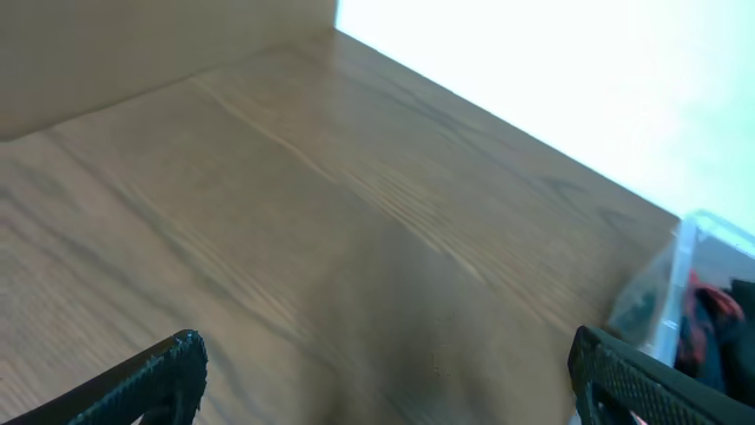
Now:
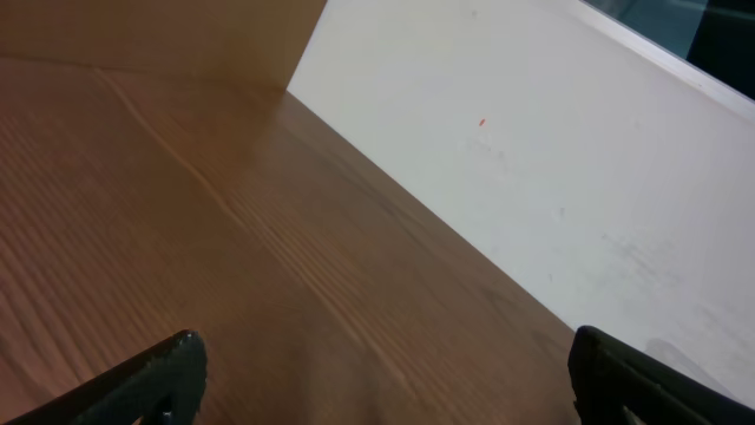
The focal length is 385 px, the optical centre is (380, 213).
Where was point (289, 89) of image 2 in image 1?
[337, 26]
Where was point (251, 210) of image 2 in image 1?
[336, 165]
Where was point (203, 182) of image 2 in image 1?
[296, 152]
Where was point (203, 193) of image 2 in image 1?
[298, 161]
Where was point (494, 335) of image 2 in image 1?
[558, 221]
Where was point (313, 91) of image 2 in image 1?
[359, 21]
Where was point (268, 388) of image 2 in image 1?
[379, 294]
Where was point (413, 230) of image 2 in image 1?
[476, 140]
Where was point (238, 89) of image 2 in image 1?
[295, 46]
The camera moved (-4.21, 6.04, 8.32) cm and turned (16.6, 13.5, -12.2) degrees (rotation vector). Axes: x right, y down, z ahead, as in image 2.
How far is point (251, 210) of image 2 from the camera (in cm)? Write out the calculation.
Match in image 1: (336, 165)
Lens distortion: small
Without the rotation = (336, 165) rotated by (-16.6, -13.5, 12.2) degrees = (239, 259)
Shift in y = 259 − 210 = 49 px
Pixels from centre = 259 − 213 = 46 px
Depth = (focal length × move down − pixels from centre × move ahead) / shift = (385 × 6.04 − 46 × 8.32) / 49 = (2325.4 − 382.72) / 49 = 1942.68 / 49 = 39.6 cm
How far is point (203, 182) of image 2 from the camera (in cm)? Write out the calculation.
Match in image 1: (296, 152)
Lens distortion: small
Without the rotation = (296, 152) rotated by (-16.6, -13.5, 12.2) degrees = (200, 236)
Shift in y = 236 − 182 = 54 px
Pixels from centre = 236 − 213 = 23 px
Depth = (focal length × move down − pixels from centre × move ahead) / shift = (385 × 6.04 − 23 × 8.32) / 54 = (2325.4 − 191.36) / 54 = 2134.04 / 54 = 39.5 cm
